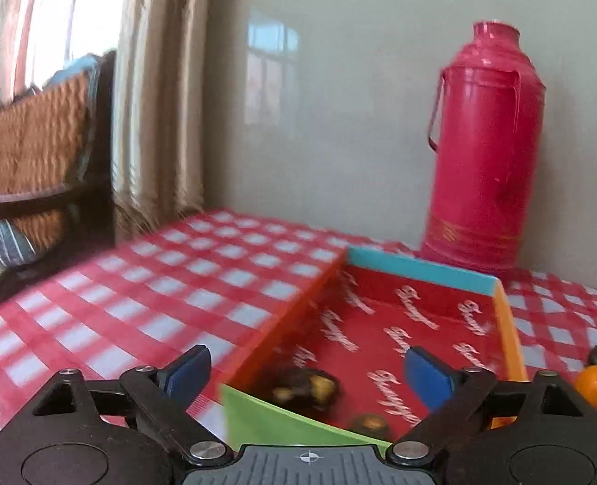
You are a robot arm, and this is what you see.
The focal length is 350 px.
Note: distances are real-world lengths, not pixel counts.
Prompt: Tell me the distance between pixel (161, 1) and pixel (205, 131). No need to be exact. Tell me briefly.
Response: 0.31 m or so.

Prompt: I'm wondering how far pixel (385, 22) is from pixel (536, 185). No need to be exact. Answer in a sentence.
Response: That's roughly 0.37 m.

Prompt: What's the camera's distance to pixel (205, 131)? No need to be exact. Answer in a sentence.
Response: It's roughly 0.70 m from the lens.

